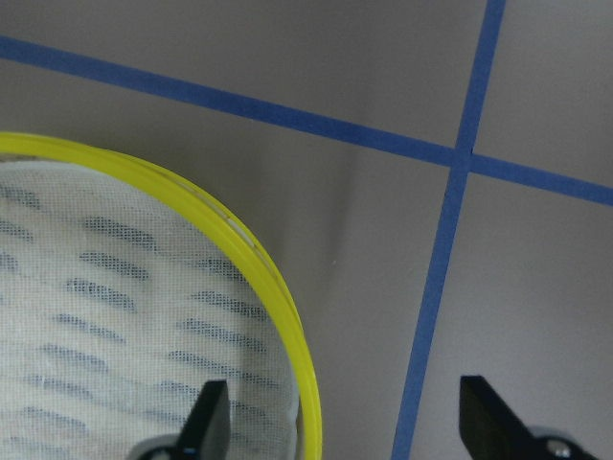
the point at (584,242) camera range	231 millimetres
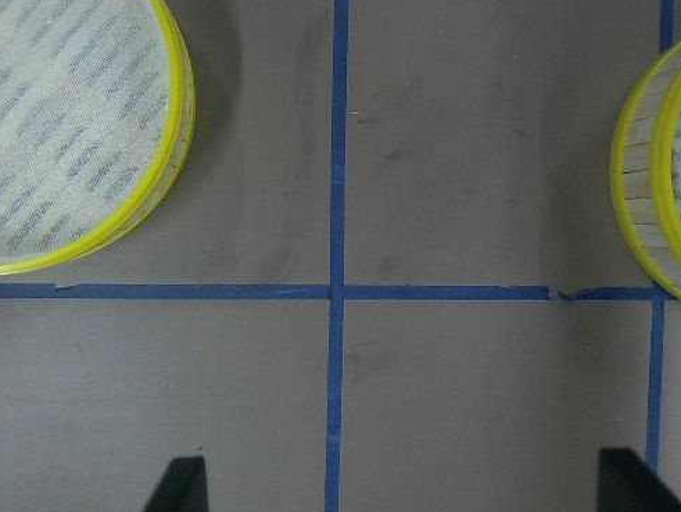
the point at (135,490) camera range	450 millimetres
